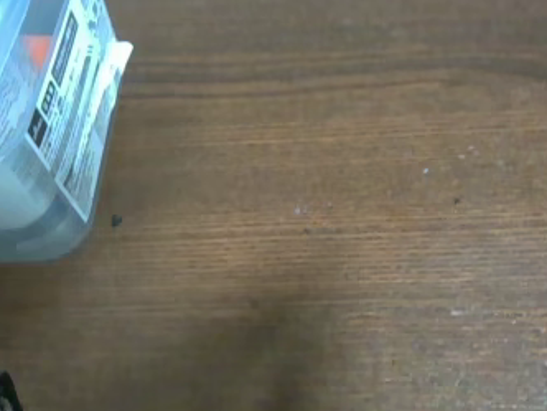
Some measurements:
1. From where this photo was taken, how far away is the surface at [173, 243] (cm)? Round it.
21 centimeters
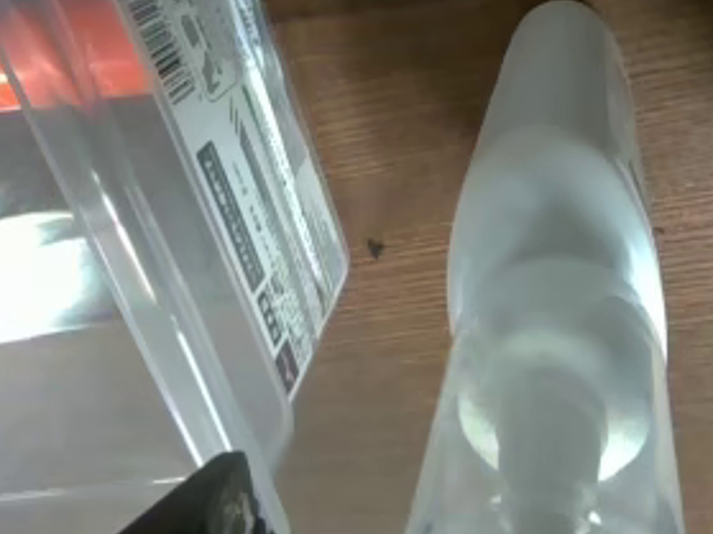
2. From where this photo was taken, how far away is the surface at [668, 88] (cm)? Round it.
19 centimeters
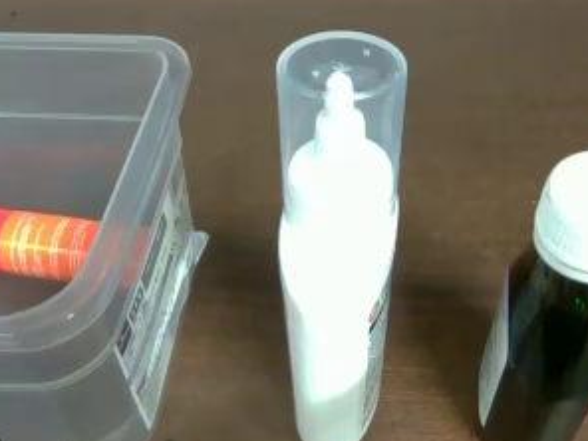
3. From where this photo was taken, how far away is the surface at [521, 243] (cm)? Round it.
29 centimeters
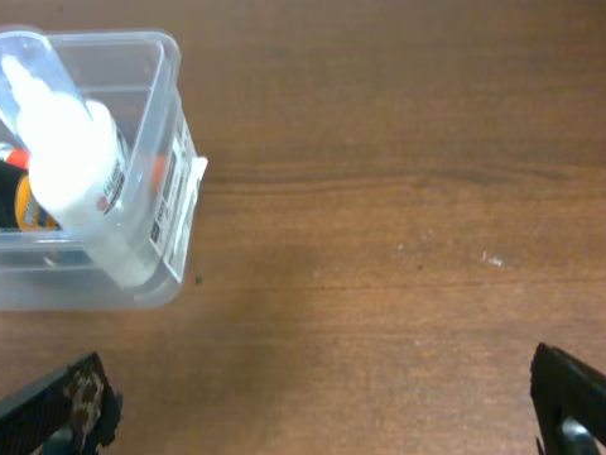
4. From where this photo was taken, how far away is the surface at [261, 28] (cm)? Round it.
39 centimeters
